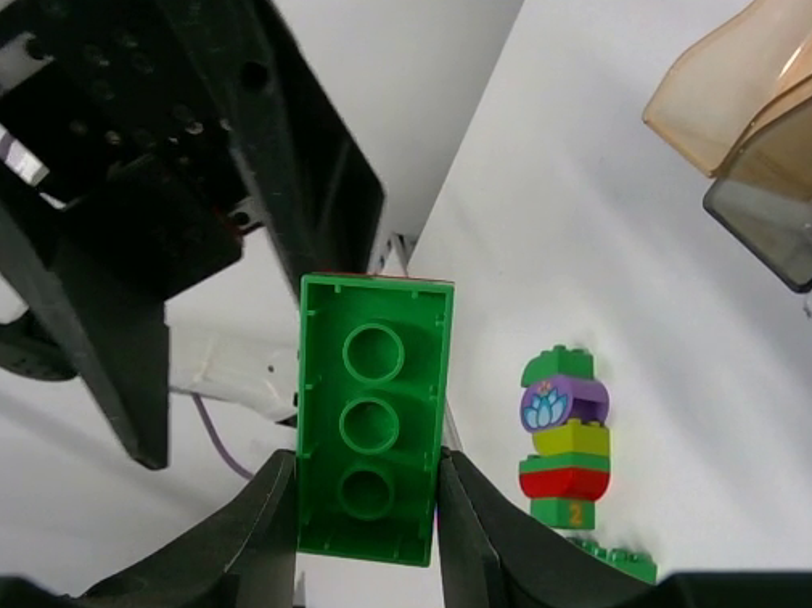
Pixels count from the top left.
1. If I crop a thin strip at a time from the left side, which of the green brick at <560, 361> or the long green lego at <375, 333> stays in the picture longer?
the green brick
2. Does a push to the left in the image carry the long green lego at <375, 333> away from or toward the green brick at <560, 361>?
away from
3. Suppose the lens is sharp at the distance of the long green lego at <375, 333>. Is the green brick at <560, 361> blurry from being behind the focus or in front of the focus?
behind the focus
